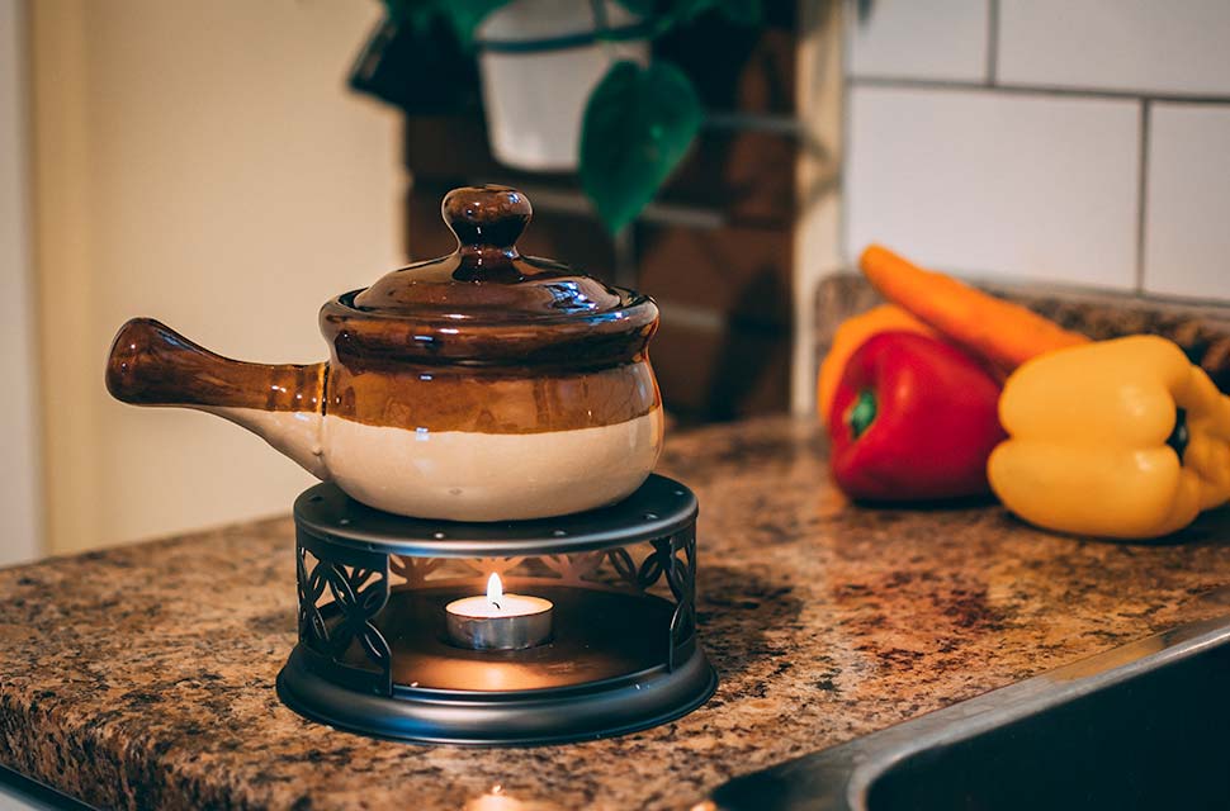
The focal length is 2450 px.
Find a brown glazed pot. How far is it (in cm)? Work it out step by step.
Position in the image: (445, 380)
Endpoints: (107, 384), (654, 380)
Size in the image = sqrt((654 - 107)^2 + (384 - 380)^2) = 547 px
True size ≈ 19.8 cm
Depth = focal length * true size / size in the image = 2450 * 19.8 / 547 = 88.7 cm
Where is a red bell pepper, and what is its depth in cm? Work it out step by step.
Position in the image: (913, 421)
Endpoints: (833, 468), (990, 374)
Size in the image = sqrt((990 - 833)^2 + (468 - 374)^2) = 183 px
True size ≈ 9.0 cm
Depth = focal length * true size / size in the image = 2450 * 9.0 / 183 = 120.5 cm
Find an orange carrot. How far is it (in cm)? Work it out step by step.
Position in the image: (965, 311)
Endpoints: (859, 262), (1087, 341)
Size in the image = sqrt((1087 - 859)^2 + (341 - 262)^2) = 241 px
True size ≈ 11.9 cm
Depth = focal length * true size / size in the image = 2450 * 11.9 / 241 = 121.0 cm
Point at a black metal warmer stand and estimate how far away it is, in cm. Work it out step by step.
Position in the image: (498, 692)
Endpoints: (301, 627), (692, 616)
Size in the image = sqrt((692 - 301)^2 + (627 - 616)^2) = 391 px
True size ≈ 14.4 cm
Depth = focal length * true size / size in the image = 2450 * 14.4 / 391 = 90.2 cm
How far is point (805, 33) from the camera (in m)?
1.429
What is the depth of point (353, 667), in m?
0.904
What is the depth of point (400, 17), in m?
1.470
